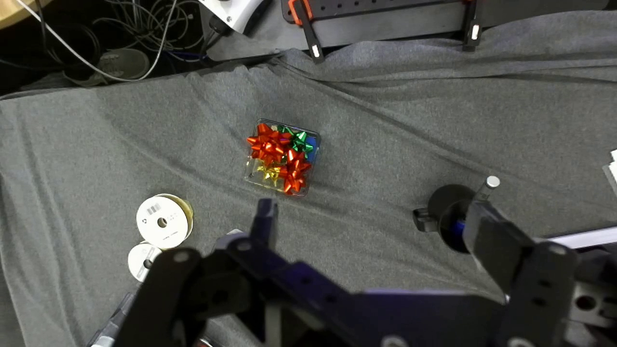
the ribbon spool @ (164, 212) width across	0.11 m
